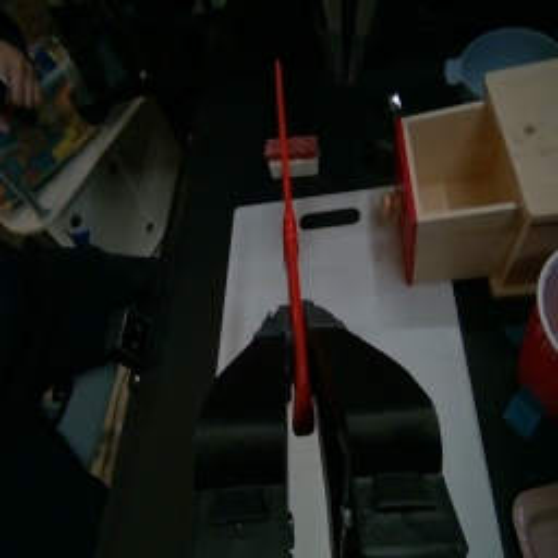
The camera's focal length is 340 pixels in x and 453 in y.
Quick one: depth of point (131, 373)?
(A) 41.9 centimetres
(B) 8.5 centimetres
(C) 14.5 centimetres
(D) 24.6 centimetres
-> A
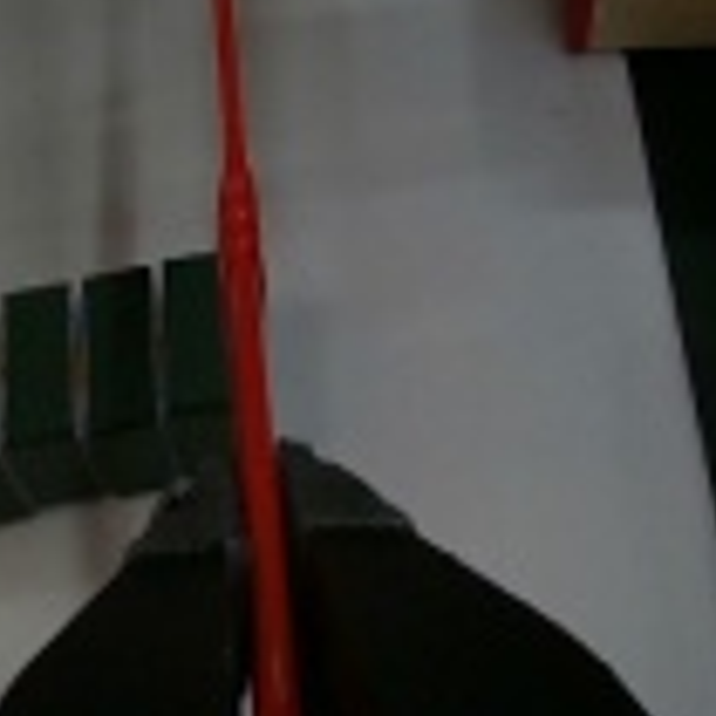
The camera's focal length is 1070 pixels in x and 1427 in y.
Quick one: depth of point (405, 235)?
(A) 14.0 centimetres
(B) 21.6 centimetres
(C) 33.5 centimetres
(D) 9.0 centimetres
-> C
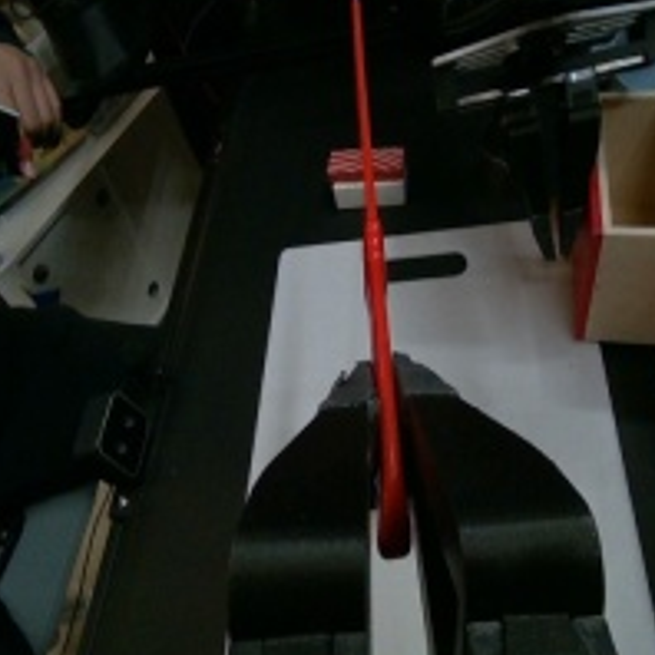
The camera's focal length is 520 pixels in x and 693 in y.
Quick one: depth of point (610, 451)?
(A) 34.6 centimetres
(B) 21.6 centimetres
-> A
